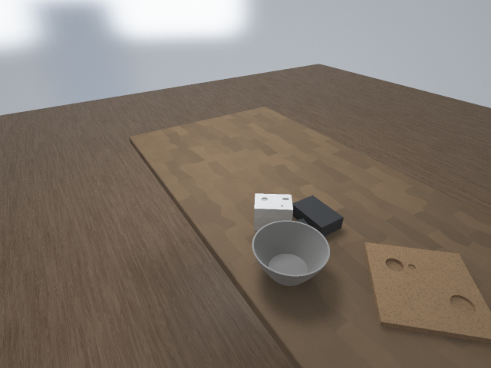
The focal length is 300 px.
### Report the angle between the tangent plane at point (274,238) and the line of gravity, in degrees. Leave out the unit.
27

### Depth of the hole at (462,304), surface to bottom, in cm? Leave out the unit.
0.7

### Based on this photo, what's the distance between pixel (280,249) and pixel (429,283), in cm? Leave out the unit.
29.9

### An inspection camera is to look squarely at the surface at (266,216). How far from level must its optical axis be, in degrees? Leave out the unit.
0

